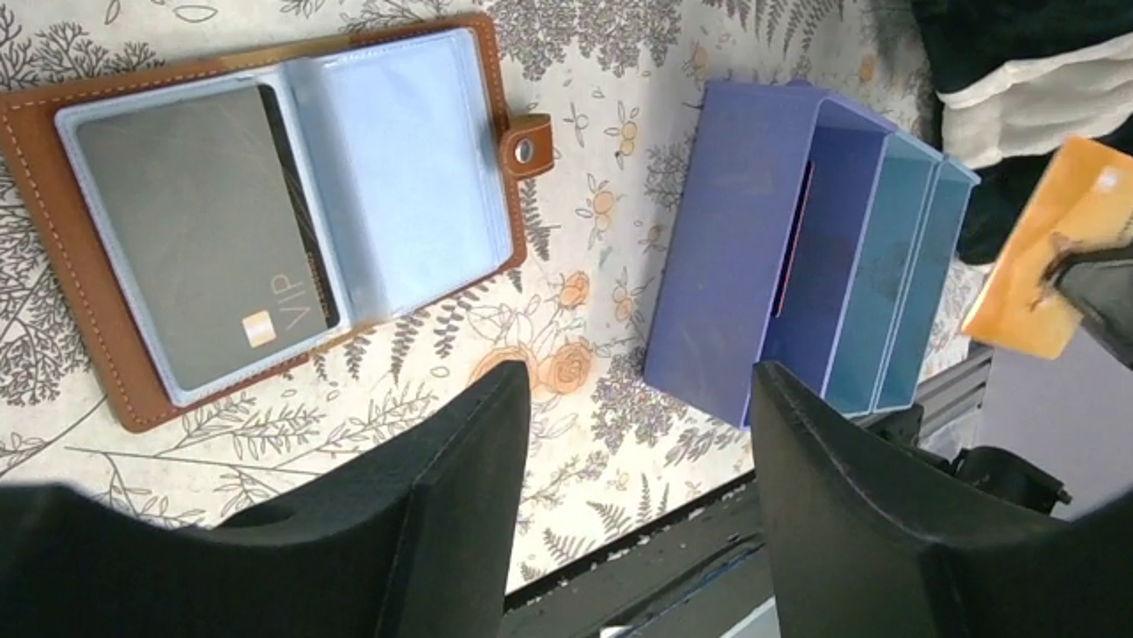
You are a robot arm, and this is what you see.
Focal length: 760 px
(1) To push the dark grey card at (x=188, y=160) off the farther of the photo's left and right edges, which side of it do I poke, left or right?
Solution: Left
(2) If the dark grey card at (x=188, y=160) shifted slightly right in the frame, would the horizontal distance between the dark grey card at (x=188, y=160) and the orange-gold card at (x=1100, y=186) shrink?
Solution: Yes
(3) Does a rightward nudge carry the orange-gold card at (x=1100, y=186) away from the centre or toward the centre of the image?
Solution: Away from the centre
